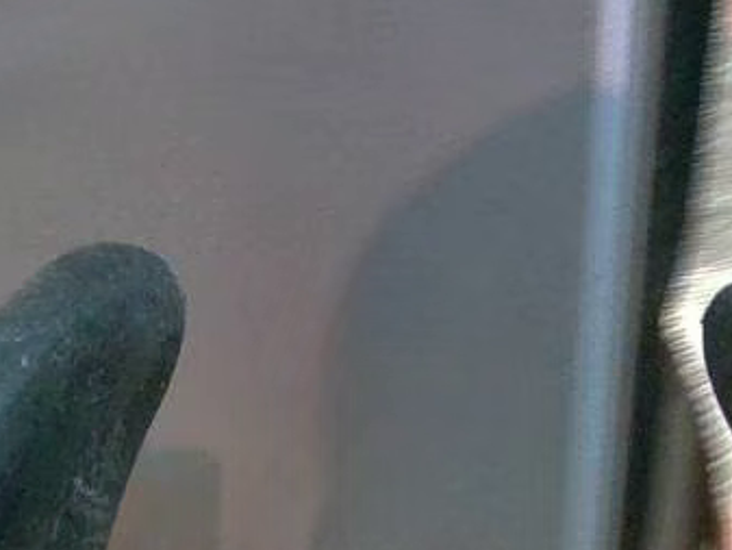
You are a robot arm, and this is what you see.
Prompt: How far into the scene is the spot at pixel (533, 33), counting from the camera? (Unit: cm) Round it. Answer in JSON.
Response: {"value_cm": 22}

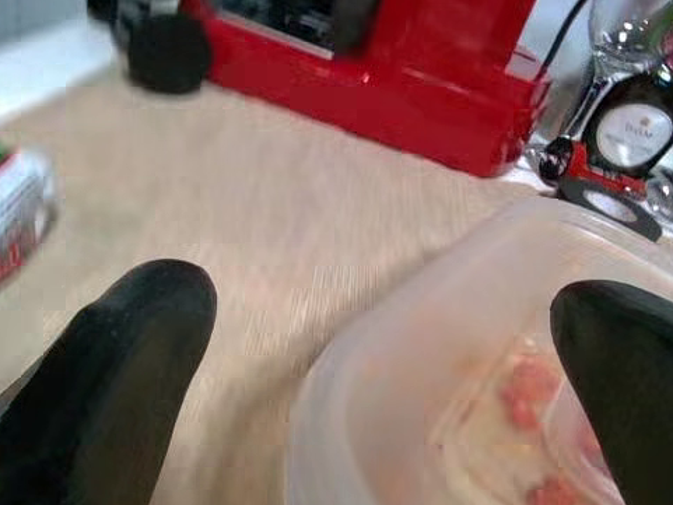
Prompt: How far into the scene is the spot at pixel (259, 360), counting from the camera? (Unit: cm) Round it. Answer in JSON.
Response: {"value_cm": 18}

